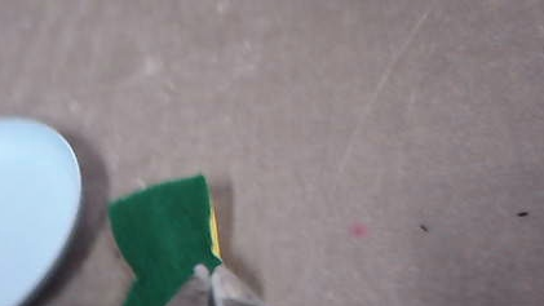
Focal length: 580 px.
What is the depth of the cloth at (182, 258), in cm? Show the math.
Physical size: about 5.6 cm
Edge pixels: (128, 263), (217, 255)
Apparent size = sqrt((217 - 128)^2 + (263 - 255)^2) = 89 px
Depth = focal length * physical size / apparent size = 580 * 5.6 / 89 = 36.5 cm
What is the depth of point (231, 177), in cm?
40.4
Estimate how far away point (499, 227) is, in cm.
32.7
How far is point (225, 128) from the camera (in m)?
0.43
